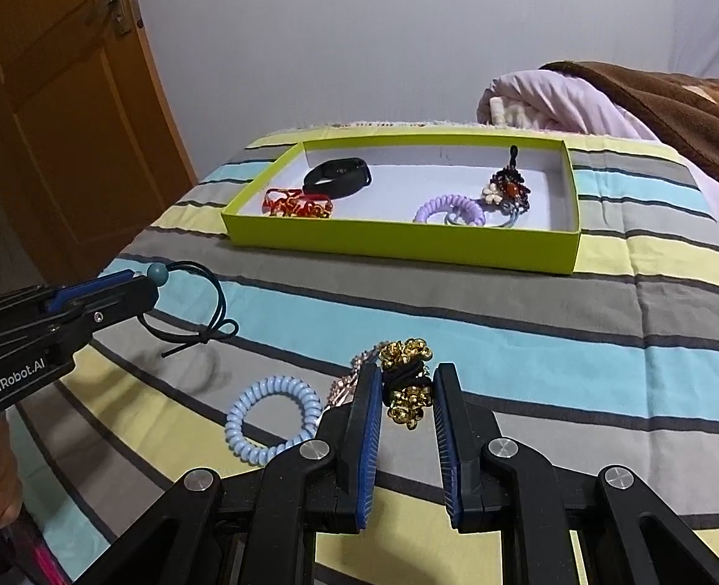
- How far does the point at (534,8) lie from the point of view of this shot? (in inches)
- 38.6 in
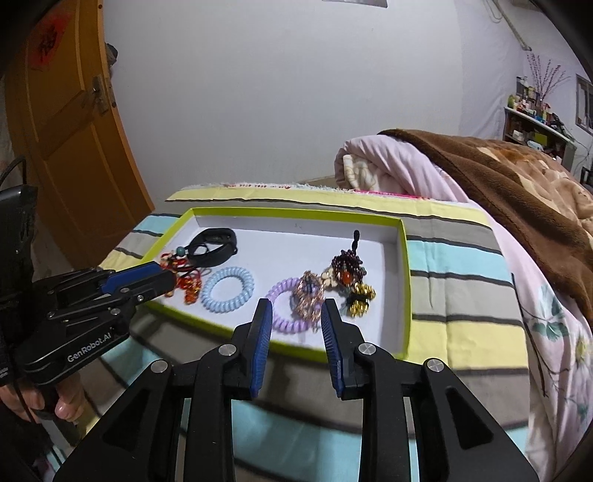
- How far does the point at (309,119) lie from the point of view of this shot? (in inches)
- 42.5 in
